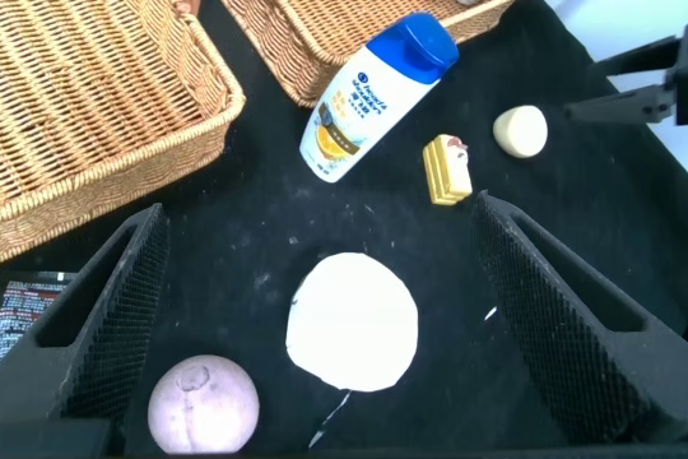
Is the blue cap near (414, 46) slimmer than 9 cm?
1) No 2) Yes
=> 2
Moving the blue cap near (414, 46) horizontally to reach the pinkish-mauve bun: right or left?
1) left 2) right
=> 1
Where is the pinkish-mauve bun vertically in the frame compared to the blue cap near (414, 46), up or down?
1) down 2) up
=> 1
